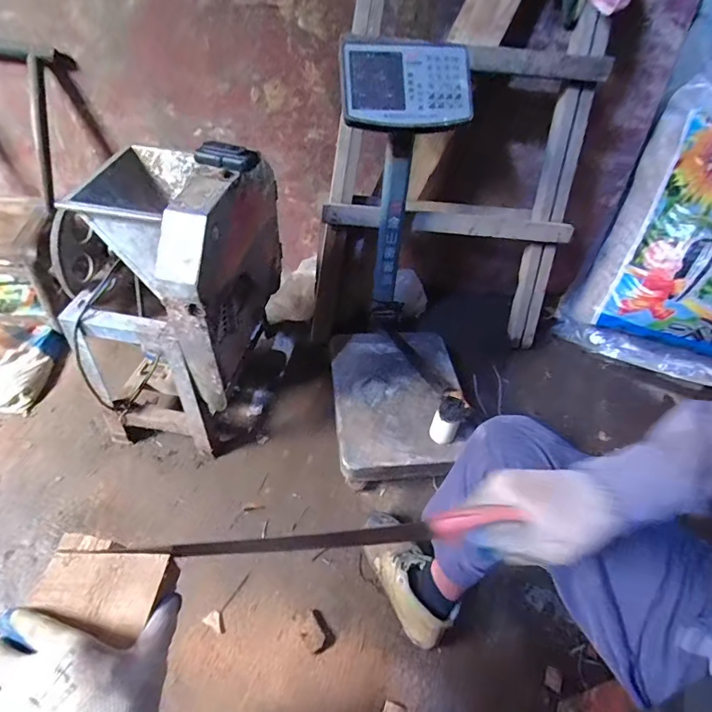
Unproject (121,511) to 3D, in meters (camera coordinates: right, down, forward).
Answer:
(-0.510, 0.338, 0.953)

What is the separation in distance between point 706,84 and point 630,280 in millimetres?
487

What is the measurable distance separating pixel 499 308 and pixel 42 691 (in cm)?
142.2

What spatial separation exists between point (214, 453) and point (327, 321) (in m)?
0.49

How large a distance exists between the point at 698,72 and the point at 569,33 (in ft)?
1.26

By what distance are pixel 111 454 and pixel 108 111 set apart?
0.91 metres

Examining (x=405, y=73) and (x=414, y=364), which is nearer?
(x=405, y=73)

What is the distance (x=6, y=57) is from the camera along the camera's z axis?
1.08m

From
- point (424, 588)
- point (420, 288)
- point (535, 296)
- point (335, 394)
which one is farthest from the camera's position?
point (420, 288)

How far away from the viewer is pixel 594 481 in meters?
0.36

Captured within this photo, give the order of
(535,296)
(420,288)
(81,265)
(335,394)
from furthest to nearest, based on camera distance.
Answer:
(420,288), (535,296), (335,394), (81,265)

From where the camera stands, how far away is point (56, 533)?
929mm

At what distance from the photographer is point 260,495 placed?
3.251 ft

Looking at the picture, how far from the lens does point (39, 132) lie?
1.15 m

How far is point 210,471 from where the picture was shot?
1.02 m

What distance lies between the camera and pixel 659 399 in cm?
123.5

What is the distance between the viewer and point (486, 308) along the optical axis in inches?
58.42

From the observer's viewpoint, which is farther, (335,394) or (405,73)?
(335,394)

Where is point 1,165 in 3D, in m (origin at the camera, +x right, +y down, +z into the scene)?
(-1.002, -0.536, 1.239)

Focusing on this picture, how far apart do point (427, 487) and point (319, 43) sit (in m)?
1.13

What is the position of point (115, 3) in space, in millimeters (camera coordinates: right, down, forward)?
(-581, -852, 1062)

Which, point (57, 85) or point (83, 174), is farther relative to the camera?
point (83, 174)

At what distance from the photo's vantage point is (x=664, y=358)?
4.081 ft
